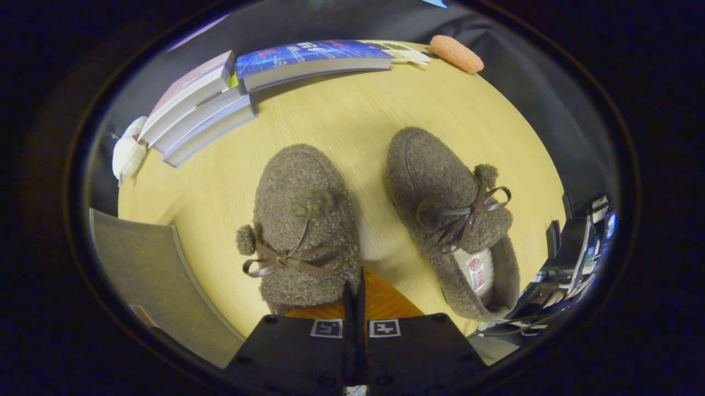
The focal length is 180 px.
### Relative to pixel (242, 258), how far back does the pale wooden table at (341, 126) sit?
I'd say 4.6 centimeters.

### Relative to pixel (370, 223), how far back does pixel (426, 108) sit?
I'd say 4.5 centimeters.

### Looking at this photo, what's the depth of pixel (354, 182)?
Somewhere near 18.4 centimeters.

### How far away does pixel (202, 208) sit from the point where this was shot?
Pixel (202, 208) sits about 16.6 centimeters away.

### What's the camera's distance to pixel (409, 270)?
It's roughly 16.7 centimeters from the lens.

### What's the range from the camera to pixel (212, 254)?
It's about 15.3 centimeters away.

